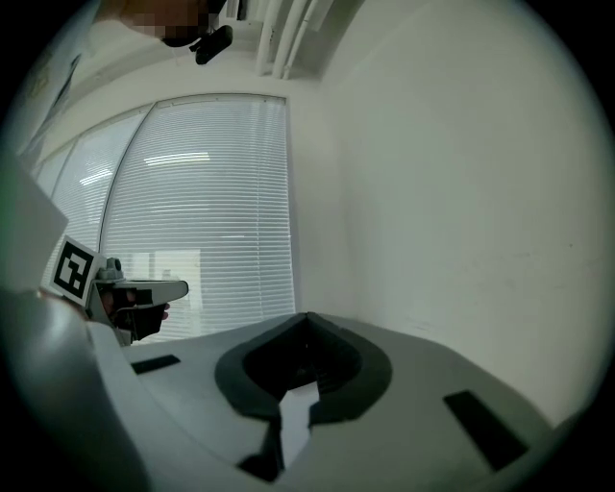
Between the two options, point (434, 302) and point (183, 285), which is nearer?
point (183, 285)

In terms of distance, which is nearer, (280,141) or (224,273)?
(224,273)

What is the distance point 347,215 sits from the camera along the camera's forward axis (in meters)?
0.72

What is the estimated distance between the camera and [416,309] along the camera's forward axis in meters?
0.36

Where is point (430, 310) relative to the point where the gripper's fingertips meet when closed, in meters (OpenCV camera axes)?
(0.357, 0.137, 0.211)

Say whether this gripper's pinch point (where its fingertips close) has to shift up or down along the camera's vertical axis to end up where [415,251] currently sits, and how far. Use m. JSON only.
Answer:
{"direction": "up", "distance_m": 0.031}

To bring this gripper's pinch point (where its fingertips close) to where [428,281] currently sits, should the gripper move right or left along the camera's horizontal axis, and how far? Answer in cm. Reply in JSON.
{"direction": "right", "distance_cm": 34.9}

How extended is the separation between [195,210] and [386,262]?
839 millimetres

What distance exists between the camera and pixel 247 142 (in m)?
0.69

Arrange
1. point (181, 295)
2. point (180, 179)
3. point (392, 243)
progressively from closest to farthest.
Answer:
1. point (181, 295)
2. point (392, 243)
3. point (180, 179)

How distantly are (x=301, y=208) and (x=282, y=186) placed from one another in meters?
0.15

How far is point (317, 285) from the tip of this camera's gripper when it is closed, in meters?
0.56

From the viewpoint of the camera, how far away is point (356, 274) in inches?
26.03

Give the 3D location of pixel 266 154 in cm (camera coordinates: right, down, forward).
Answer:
(-22.6, -49.5, 71.3)

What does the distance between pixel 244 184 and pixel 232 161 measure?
6.32 inches

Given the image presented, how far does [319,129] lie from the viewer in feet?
2.69

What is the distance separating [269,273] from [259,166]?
0.55 m

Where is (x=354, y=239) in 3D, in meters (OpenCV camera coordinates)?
(0.223, -0.020, 0.678)

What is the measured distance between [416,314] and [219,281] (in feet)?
2.45

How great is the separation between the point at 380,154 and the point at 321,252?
19.29 inches

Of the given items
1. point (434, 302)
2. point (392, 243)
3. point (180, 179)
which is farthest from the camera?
point (180, 179)

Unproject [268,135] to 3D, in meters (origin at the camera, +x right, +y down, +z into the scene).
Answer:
(-0.233, -0.652, 0.736)

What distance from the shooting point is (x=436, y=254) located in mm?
314

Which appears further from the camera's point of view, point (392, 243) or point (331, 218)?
point (331, 218)

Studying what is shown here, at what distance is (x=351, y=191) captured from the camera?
0.68m

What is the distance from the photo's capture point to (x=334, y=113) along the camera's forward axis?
2.462 feet

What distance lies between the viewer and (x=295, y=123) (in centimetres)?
77.8
